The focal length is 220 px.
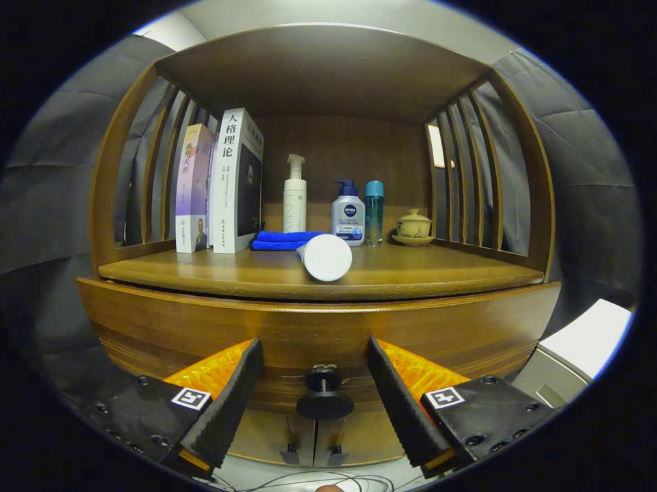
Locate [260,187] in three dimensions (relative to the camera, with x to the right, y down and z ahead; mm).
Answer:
(-139, -140, 435)

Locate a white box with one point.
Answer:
(587,342)

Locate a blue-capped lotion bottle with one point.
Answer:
[348,215]

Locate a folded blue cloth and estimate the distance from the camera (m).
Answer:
[282,238], 0.337 m

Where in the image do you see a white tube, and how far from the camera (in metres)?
[325,257], 0.166 metres

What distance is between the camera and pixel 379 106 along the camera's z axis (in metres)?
0.417

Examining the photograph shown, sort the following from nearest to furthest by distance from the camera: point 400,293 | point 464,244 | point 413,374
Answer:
1. point 413,374
2. point 400,293
3. point 464,244

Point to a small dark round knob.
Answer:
(324, 396)

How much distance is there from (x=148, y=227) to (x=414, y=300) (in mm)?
354

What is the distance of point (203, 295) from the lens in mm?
155

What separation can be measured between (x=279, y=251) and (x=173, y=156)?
26.8 centimetres

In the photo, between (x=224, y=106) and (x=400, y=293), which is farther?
(x=224, y=106)

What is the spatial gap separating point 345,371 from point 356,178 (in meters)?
0.466

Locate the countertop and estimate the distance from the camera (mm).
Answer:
(423, 273), 203 mm

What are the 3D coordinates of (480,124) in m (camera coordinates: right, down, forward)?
(0.265, -0.243, 0.259)

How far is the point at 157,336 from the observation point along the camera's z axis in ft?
0.434

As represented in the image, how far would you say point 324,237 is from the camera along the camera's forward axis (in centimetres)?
17.2

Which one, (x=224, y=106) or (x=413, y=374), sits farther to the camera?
(x=224, y=106)

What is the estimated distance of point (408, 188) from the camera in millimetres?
509

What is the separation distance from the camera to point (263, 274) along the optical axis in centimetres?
18.9

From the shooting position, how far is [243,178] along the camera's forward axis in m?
0.320

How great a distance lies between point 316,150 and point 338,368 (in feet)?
1.658

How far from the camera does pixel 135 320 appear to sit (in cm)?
13.1
